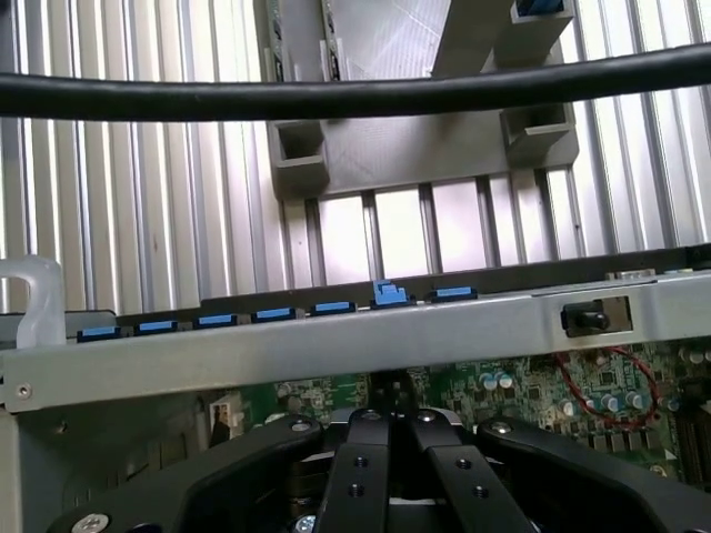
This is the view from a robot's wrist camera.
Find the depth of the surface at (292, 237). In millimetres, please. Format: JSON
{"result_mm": 299}
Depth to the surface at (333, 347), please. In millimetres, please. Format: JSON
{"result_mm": 122}
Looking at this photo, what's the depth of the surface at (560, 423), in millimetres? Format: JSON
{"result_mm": 264}
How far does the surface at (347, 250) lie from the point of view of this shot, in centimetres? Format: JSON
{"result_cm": 29.7}
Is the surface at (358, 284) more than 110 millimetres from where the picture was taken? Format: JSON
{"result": true}
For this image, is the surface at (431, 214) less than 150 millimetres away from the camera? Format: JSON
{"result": false}
